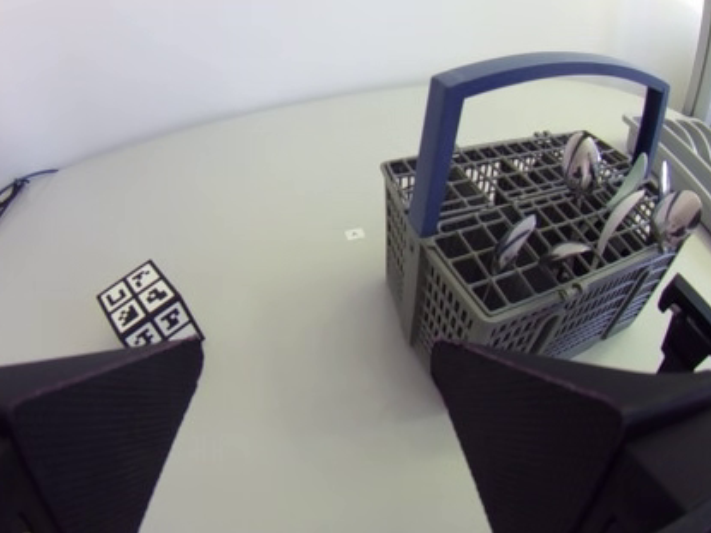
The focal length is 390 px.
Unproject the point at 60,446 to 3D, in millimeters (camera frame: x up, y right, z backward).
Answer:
(-30, -46, -44)

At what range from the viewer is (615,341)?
0.948 ft

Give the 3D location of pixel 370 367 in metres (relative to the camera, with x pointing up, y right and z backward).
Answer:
(-0.078, 0.013, -0.293)

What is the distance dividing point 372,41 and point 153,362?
694mm

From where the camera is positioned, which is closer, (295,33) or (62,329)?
(62,329)

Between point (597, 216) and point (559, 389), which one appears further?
point (597, 216)

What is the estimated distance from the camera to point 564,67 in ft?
0.533

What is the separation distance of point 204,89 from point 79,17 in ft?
0.884

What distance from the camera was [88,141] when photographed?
56.8 cm

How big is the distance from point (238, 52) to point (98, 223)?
364 millimetres

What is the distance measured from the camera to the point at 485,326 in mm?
177

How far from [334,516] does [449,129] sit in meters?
0.236

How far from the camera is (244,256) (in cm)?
38.3

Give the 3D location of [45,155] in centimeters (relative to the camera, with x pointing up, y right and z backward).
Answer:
(21.1, -58.9, -54.7)

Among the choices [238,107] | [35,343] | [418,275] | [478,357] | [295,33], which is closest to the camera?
[478,357]

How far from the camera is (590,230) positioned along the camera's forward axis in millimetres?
213

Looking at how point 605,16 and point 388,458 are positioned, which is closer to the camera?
point 388,458

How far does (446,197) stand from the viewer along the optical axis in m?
0.244

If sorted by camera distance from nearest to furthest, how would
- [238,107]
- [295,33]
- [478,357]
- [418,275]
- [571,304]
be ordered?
[478,357] < [571,304] < [418,275] < [295,33] < [238,107]

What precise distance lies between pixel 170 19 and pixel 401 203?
1.763 feet

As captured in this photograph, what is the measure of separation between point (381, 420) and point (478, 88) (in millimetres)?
220

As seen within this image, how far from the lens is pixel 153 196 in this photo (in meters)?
0.472

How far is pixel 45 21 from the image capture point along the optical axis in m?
0.387
